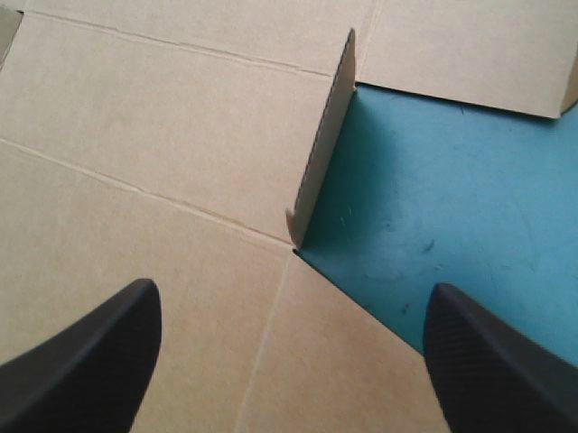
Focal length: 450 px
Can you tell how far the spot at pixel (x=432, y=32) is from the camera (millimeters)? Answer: Somewhere near 244 mm.
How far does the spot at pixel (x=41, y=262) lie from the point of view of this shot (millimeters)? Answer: Close to 303 mm.
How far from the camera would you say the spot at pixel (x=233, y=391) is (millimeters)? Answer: Its depth is about 242 mm.
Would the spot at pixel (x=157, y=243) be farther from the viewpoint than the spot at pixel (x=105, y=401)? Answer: yes
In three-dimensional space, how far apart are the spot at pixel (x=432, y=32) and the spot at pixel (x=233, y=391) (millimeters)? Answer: ~222 mm
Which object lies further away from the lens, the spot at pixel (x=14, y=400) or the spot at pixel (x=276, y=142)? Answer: Probably the spot at pixel (x=276, y=142).
